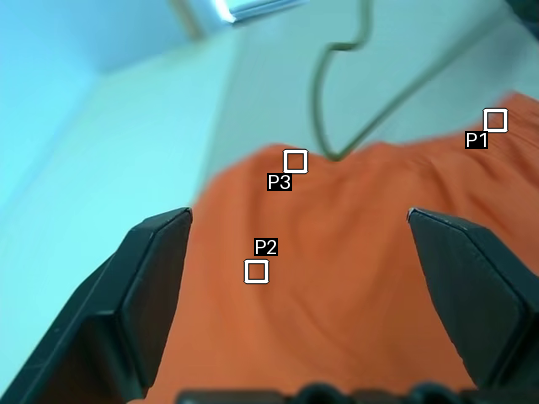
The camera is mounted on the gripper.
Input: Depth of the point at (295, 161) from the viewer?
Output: approx. 335 mm
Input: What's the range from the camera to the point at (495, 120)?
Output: approx. 286 mm
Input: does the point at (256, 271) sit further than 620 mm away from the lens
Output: no
